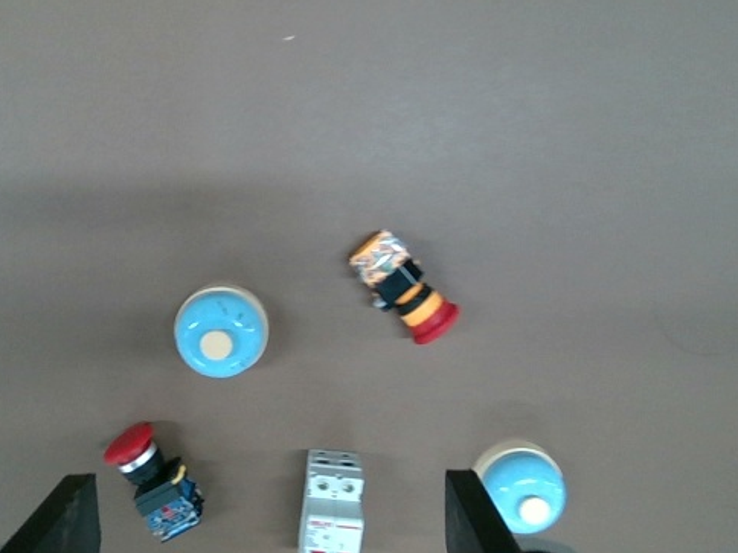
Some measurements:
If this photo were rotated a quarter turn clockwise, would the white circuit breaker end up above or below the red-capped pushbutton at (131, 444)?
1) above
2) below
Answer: 2)
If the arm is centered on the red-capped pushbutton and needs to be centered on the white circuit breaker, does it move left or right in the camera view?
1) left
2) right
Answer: 2)
